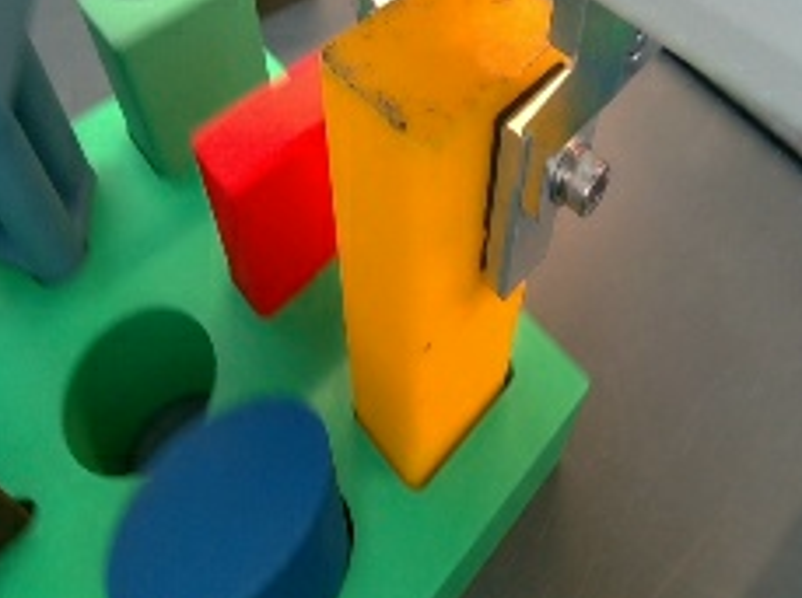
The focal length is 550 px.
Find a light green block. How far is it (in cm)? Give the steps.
Position in the image: (169, 43)
Endpoints: (108, 83), (258, 24)
Apparent size = sqrt((258 - 108)^2 + (83 - 24)^2) = 161 px
Real size: about 6.0 cm
Distance from the camera = focal length * real size / apparent size = 550 * 6.0 / 161 = 20.5 cm
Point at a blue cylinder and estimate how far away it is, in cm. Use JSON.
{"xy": [232, 533], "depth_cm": 11.7}
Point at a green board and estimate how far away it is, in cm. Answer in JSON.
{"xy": [516, 480], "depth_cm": 18.2}
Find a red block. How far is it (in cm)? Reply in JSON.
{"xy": [260, 183], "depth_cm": 16.2}
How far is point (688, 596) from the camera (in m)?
0.211
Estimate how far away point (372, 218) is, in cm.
12.5
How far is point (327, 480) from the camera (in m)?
0.124
